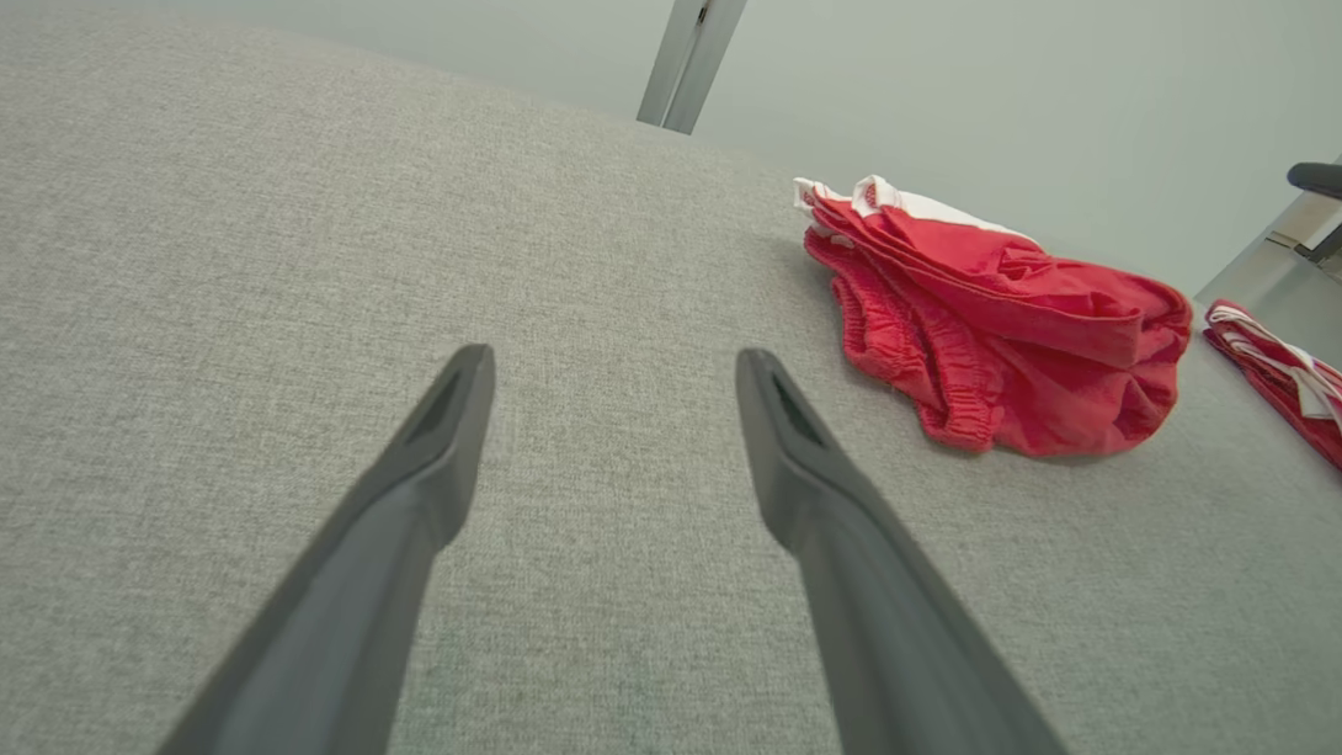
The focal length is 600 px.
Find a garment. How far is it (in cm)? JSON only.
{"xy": [1024, 339], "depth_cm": 23.7}
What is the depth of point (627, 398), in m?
0.218
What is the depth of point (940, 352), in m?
0.242
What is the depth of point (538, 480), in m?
0.185
